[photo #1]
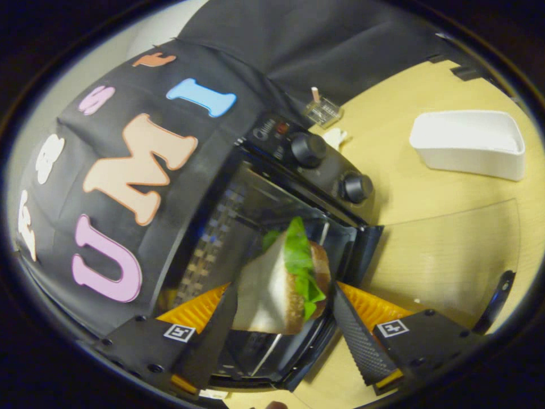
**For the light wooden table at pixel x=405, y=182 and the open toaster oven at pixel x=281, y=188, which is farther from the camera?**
the light wooden table

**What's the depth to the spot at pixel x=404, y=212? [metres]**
0.185 m

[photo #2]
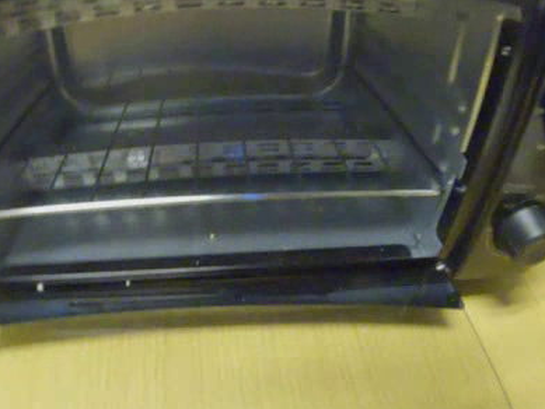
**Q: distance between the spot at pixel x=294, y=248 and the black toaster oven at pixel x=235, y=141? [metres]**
0.109 m

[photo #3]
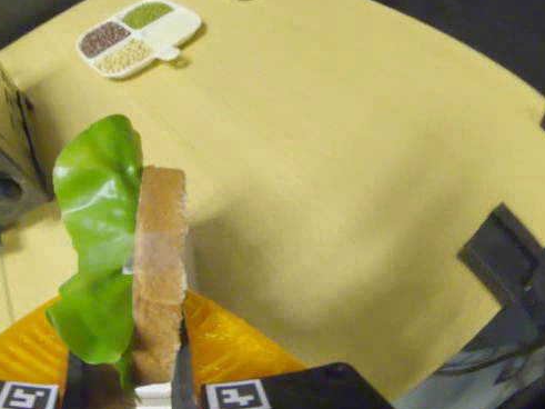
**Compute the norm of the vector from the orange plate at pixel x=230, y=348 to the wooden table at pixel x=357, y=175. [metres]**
0.206 m

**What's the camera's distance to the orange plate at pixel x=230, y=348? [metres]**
0.103 m

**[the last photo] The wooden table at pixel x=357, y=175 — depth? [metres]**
0.280 m

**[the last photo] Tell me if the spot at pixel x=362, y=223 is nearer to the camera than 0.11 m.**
no

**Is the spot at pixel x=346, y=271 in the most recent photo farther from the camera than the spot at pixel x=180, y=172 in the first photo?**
no

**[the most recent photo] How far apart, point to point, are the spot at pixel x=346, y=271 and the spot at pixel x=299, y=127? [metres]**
0.151 m

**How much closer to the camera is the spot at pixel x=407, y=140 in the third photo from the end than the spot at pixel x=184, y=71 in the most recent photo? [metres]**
0.145 m

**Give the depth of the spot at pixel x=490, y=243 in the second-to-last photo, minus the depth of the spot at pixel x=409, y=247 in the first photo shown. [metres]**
0.063 m

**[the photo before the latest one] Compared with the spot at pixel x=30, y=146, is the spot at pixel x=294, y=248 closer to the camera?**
yes

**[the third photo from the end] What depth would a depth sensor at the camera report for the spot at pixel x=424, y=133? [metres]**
0.145 m

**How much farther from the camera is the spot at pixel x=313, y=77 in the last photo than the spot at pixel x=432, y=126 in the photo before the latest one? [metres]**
0.123 m

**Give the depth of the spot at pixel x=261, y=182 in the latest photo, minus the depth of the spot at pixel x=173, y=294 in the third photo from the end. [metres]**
0.182 m

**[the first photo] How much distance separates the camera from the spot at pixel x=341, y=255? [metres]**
0.189 m

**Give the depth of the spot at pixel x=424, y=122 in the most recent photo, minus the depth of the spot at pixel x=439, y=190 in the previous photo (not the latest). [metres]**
0.082 m

